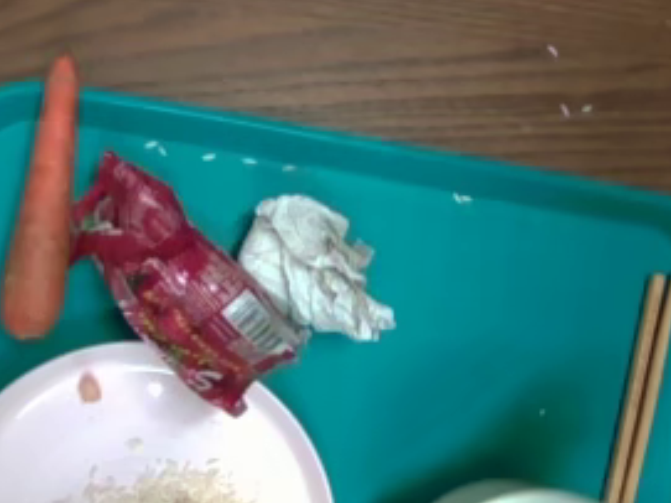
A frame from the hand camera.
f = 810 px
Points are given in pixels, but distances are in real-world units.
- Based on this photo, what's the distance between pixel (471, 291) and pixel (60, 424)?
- About 217 millimeters
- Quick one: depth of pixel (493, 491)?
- About 377 millimeters
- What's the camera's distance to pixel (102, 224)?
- About 360 millimeters
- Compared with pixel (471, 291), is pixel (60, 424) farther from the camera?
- Nope
